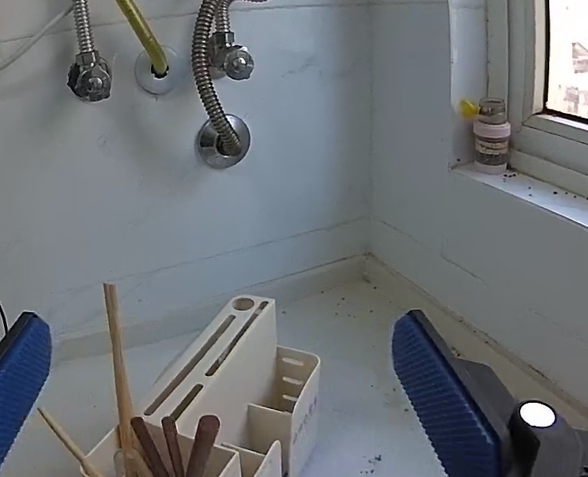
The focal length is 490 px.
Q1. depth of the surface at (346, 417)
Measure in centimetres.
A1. 49.4 centimetres

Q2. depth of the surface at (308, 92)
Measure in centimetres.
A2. 58.8 centimetres

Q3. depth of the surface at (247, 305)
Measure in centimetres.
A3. 40.4 centimetres

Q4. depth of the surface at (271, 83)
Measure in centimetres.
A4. 56.0 centimetres

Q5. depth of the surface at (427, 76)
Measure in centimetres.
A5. 53.3 centimetres

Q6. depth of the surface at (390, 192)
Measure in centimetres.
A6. 66.2 centimetres

